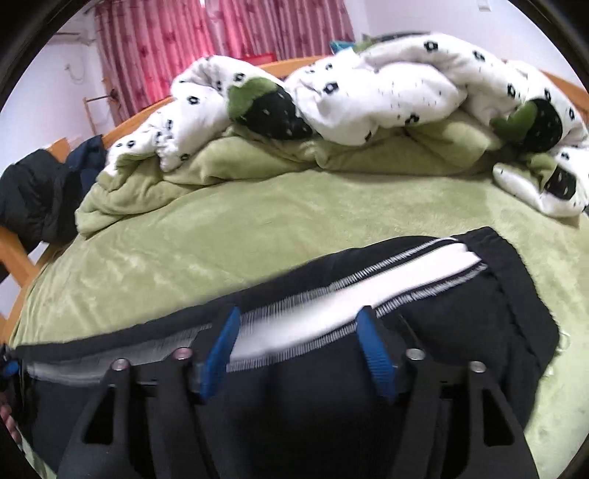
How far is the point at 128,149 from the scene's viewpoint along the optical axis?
1.215ft

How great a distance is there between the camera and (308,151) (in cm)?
39.7

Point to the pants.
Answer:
[460, 332]

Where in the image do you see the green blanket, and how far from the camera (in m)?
(258, 228), 0.314 m

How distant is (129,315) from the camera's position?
9.18 inches

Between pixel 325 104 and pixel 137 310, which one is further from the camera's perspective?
pixel 325 104

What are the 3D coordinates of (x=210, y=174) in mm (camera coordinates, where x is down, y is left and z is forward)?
(-161, 184, 428)

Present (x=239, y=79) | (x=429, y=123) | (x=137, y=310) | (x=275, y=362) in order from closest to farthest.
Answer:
(x=275, y=362) < (x=137, y=310) < (x=429, y=123) < (x=239, y=79)

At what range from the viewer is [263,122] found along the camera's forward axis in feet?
1.216

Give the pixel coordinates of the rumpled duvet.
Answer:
(368, 92)

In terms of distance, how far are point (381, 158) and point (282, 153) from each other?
7.49 inches

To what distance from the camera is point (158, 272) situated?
0.941ft

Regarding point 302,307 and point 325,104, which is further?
point 325,104

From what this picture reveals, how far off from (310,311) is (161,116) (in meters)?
0.509

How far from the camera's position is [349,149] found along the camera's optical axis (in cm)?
37.2

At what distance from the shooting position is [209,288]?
0.247m

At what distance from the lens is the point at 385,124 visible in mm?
291

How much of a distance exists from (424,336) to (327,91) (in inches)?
13.51

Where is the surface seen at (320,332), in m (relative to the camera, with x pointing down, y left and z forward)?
(0.058, -0.016, 0.154)

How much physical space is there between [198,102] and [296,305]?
0.450 meters
